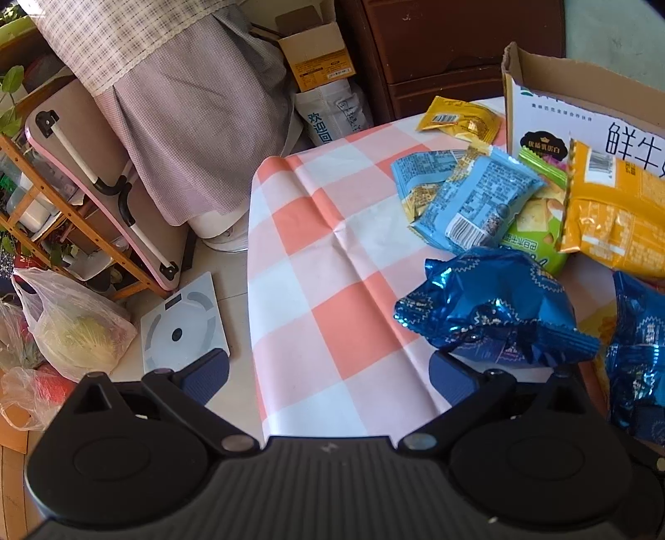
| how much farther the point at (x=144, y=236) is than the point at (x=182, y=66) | 21.9cm |
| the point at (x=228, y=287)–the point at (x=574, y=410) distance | 70.0cm |
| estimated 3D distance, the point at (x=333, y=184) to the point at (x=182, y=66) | 40.0cm |
